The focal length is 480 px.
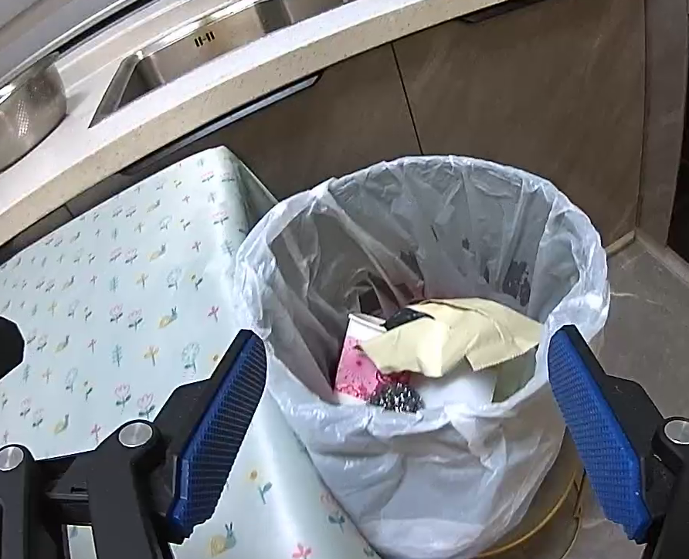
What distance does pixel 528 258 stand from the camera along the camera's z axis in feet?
1.325

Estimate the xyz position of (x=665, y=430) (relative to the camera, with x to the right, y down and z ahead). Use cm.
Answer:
(5.5, 2.9, 6.8)

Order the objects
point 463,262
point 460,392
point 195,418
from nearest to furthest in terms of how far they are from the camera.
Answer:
point 195,418 → point 460,392 → point 463,262

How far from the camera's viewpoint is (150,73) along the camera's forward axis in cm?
91.3

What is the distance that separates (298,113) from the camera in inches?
24.05

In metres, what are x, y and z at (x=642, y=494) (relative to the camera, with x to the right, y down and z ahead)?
(0.046, 0.037, 0.061)

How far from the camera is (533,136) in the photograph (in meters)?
0.757

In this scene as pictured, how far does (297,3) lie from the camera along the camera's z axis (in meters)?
0.896

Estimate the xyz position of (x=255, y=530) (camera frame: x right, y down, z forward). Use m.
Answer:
(-0.052, 0.138, 0.235)

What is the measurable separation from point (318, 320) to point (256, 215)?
0.550ft

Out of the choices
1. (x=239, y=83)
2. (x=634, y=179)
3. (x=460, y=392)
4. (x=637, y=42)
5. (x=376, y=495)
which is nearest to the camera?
(x=376, y=495)

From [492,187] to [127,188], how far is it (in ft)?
1.535

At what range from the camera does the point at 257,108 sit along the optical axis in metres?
0.577

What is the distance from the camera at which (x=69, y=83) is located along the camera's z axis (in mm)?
947

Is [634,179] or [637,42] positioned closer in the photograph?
[637,42]

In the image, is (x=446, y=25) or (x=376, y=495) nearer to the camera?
(x=376, y=495)

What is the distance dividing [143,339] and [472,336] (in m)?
0.260

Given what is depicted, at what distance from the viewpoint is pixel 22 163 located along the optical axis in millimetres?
671

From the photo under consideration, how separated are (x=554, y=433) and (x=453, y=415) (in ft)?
0.342

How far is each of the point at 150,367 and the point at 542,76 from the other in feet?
2.305

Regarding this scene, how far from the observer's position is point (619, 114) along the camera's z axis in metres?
0.787

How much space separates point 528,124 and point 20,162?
0.887 m
